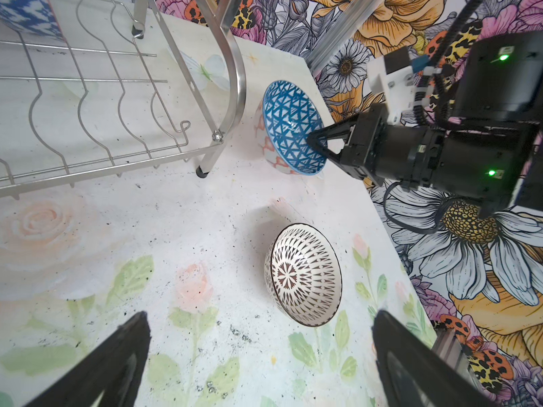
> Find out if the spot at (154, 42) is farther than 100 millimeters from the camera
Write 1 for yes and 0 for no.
1
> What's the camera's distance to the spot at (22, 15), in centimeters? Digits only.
16.8
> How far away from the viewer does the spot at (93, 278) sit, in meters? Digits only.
0.209
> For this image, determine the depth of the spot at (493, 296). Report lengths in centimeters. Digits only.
49.1
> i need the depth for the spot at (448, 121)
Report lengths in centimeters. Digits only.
22.9
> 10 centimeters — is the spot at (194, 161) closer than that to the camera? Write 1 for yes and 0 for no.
0
